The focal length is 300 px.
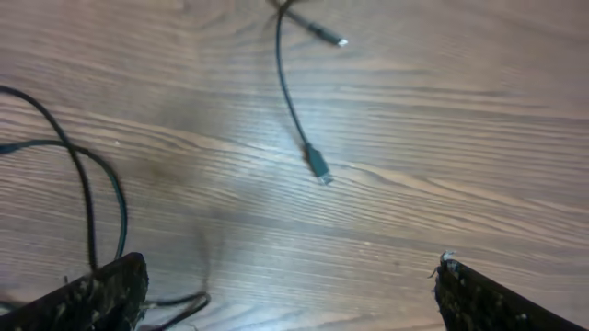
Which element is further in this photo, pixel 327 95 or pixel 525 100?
pixel 525 100

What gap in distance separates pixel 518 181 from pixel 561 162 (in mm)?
71

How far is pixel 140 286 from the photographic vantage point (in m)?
0.092

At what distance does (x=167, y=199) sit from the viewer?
28.7 cm

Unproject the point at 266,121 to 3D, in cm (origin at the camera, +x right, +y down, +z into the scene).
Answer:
(-3.0, -4.5, 30.4)

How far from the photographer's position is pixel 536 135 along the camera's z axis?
0.372 m

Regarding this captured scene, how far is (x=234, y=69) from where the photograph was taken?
0.972ft

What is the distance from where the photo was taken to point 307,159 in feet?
1.029

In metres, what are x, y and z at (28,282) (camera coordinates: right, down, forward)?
(-0.240, 0.105, 0.266)

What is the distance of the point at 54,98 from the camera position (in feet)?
0.872

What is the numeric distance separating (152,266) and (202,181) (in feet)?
0.309

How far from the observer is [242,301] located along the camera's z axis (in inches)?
11.99

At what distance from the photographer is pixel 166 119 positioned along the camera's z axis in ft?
0.935

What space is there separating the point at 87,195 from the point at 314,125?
22.6 centimetres

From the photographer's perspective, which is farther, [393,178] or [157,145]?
[393,178]

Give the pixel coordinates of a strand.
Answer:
[179, 301]

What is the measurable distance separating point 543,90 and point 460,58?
0.412 feet

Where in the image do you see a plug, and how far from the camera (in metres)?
(318, 167), 0.306 metres
